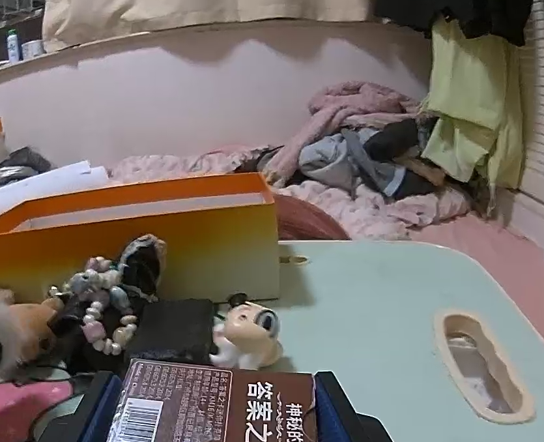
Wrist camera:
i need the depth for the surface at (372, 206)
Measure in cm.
100.5 cm

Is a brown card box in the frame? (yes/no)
yes

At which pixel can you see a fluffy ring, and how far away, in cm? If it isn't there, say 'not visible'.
not visible

